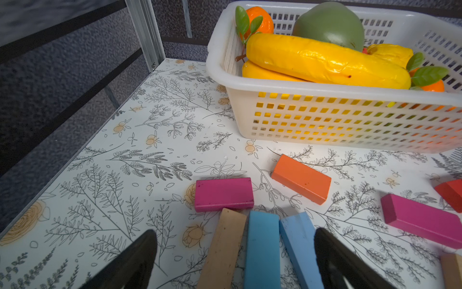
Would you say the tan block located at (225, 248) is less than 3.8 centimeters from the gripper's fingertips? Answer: no
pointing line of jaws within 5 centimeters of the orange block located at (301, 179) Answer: no
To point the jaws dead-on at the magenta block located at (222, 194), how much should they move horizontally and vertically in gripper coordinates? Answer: left by 1.1 centimeters, down by 3.1 centimeters
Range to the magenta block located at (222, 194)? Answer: around 16.7 centimeters
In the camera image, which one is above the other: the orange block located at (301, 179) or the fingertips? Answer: the orange block located at (301, 179)
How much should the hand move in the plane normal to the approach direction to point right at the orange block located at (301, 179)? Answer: right by 7.5 centimeters, down by 2.5 centimeters
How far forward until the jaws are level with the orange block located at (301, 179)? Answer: around 8.1 centimeters
